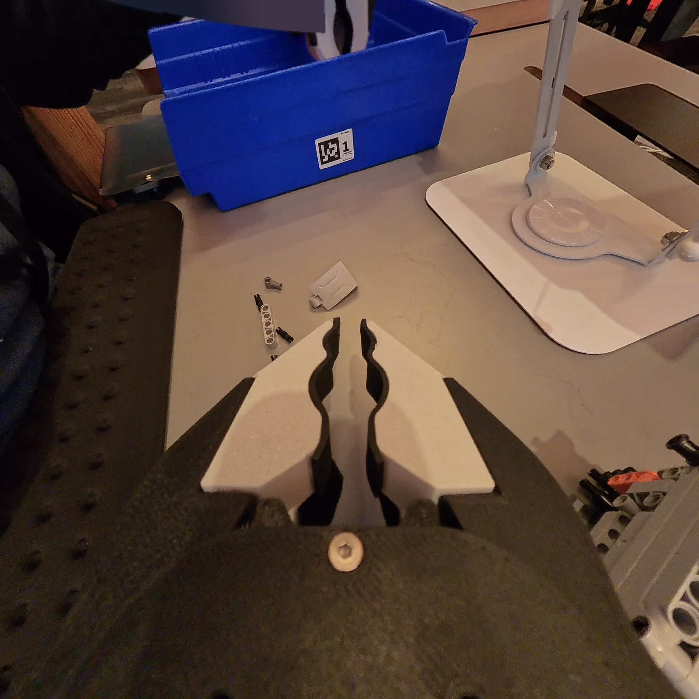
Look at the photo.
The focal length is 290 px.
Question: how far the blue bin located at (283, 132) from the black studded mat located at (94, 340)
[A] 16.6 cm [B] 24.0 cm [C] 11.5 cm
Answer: B

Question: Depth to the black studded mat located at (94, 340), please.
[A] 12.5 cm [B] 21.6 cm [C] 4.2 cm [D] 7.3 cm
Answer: B

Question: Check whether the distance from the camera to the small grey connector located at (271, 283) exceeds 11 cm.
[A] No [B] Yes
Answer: B

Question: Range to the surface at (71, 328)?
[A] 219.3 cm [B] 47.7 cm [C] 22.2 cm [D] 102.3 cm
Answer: C

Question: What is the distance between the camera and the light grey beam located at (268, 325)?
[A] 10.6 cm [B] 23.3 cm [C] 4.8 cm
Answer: B

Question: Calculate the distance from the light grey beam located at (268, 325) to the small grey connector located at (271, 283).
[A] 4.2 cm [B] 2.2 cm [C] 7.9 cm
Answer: A

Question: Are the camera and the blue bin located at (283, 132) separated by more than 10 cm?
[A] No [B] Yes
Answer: B

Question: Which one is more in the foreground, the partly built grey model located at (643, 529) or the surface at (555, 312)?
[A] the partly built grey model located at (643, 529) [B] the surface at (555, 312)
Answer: A

